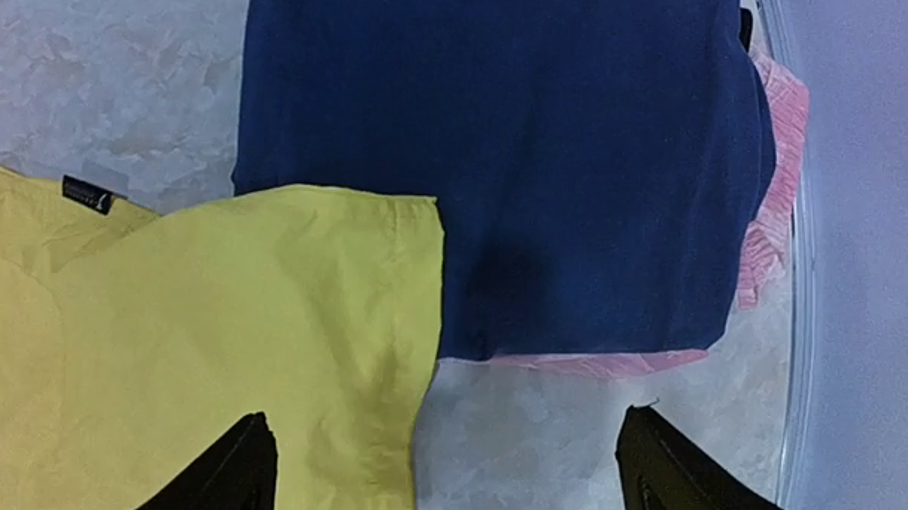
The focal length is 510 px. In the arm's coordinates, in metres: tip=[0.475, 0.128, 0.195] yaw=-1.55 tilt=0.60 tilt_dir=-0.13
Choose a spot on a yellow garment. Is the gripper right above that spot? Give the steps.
Yellow garment: pixel (123, 333)
Spot straight below the gripper: (418, 344)
Error right in the image ≈ -0.157 m
Error up in the image ≈ -0.002 m
Image right, in the arm's axes = (cos(yaw), sin(yaw)) = (cos(-1.55), sin(-1.55)) = (0.021, -1.000)
Image up, in the arm's axes = (-sin(yaw), cos(yaw)) = (1.000, 0.021)
Move = error right * image right + error up * image up = -0.157 * (0.021, -1.000) + (-0.002) * (1.000, 0.021) = (-0.005, 0.157) m
New position = tip + move = (0.475, 0.128) + (-0.005, 0.157) = (0.470, 0.285) m
Distance to move = sqrt((-0.005)^2 + 0.157^2) = 0.157 m
Lined up (within 0.02 m)? 0.157 >= 0.02, so no
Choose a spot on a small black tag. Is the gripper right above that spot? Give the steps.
Small black tag: pixel (79, 191)
Spot straight below the gripper: (418, 344)
Error right in the image ≈ -0.200 m
Error up in the image ≈ 0.076 m
Image right, in the arm's axes = (cos(yaw), sin(yaw)) = (cos(-1.55), sin(-1.55)) = (0.021, -1.000)
Image up, in the arm's axes = (-sin(yaw), cos(yaw)) = (1.000, 0.021)
Move = error right * image right + error up * image up = -0.200 * (0.021, -1.000) + 0.076 * (1.000, 0.021) = (0.072, 0.202) m
New position = tip + move = (0.475, 0.128) + (0.072, 0.202) = (0.547, 0.330) m
Distance to move = sqrt(0.072^2 + 0.202^2) = 0.214 m
Lined up (within 0.02 m)? 0.214 >= 0.02, so no
